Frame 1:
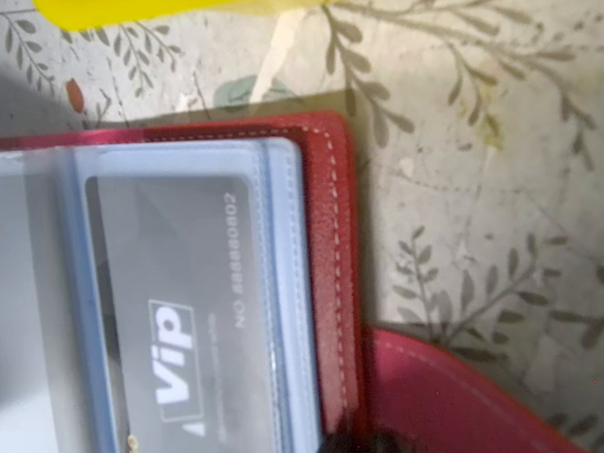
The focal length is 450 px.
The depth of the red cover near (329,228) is 3.2 in.
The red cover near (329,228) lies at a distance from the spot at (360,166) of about 0.6 in.
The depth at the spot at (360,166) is 3.5 in.
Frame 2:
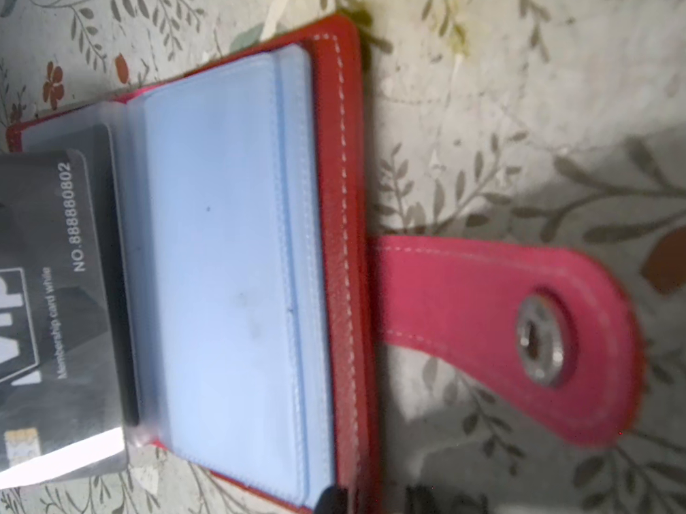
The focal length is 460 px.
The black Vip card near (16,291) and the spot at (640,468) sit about 5.8 in from each other.
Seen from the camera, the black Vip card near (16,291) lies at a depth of 5.0 in.
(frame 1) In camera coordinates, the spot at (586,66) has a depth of 2.5 in.
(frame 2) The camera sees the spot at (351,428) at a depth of 3.8 in.
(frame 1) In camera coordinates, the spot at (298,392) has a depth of 3.6 in.
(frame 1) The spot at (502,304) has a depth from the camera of 3.1 in.
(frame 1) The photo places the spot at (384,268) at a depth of 3.5 in.
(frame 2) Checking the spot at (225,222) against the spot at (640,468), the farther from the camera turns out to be the spot at (225,222).
